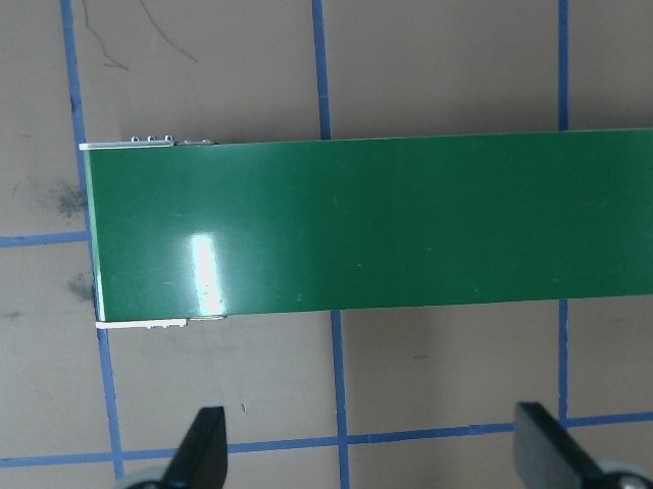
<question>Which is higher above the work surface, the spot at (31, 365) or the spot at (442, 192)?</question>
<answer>The spot at (442, 192)</answer>
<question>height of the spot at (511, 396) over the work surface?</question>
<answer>About 0.0 cm</answer>
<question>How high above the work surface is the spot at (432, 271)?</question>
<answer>About 7.0 cm</answer>
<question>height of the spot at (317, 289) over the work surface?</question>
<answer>About 7.0 cm</answer>
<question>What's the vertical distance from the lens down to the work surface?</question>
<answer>About 48.2 cm</answer>
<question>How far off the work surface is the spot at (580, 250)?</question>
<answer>About 6.8 cm</answer>
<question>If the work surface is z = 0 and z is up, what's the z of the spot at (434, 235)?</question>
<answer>About 6.9 cm</answer>
